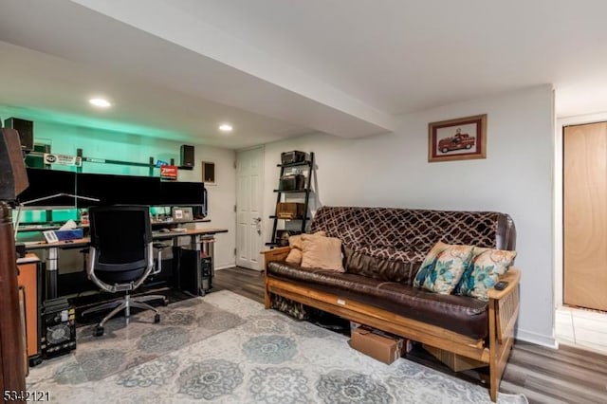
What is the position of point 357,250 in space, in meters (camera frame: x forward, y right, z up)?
(3.18, 0.58, -0.52)

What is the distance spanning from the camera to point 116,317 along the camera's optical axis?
304cm

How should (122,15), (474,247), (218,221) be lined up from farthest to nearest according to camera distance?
(218,221) → (474,247) → (122,15)

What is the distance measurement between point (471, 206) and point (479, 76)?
1.19 metres

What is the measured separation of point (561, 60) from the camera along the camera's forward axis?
2045 mm

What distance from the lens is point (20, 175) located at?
2.61 feet

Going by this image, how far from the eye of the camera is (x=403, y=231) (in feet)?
9.73

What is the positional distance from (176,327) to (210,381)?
0.99 m

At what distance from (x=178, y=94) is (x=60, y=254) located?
2.55m

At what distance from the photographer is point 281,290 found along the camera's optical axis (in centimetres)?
309

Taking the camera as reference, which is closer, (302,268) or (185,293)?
(302,268)

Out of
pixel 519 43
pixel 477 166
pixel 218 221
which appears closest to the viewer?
pixel 519 43

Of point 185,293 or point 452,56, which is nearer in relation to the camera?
point 452,56

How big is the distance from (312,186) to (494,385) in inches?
119

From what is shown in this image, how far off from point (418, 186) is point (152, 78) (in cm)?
266

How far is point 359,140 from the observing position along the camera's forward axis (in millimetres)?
3762

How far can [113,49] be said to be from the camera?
158 centimetres

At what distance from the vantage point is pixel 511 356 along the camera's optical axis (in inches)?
92.4

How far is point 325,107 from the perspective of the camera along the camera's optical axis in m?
2.56

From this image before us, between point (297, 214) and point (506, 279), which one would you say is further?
point (297, 214)

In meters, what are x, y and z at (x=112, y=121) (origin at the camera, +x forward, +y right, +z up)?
(3.56, -2.30, 0.96)

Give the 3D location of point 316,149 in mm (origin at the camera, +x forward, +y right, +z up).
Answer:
(4273, 185, 760)

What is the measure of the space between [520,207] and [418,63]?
5.21 feet
